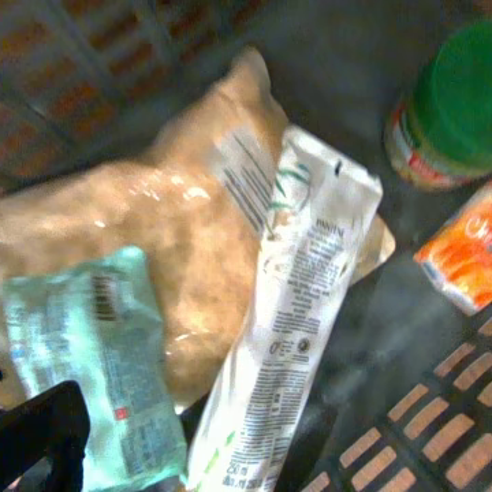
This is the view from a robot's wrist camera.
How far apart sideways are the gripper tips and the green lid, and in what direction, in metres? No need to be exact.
right 0.08
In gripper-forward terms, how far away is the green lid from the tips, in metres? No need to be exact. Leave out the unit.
0.15
